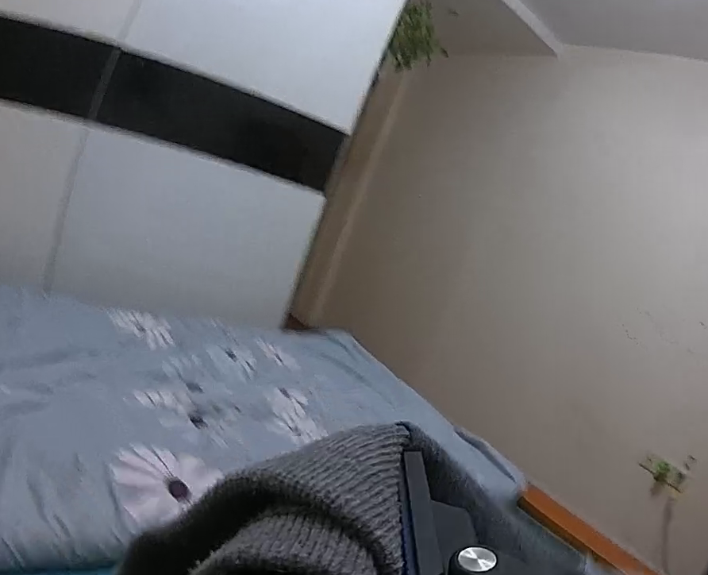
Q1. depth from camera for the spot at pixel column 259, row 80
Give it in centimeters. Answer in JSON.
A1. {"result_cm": 171.4}

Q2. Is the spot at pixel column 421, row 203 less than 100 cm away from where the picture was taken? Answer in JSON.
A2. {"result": false}

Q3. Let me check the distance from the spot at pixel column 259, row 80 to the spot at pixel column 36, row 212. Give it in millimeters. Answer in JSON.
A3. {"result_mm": 945}

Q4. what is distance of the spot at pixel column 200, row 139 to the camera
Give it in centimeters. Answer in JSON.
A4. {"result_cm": 167.5}

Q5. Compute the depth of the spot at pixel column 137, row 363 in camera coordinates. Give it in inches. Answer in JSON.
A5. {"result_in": 41.4}

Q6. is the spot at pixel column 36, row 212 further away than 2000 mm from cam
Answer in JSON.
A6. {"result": false}

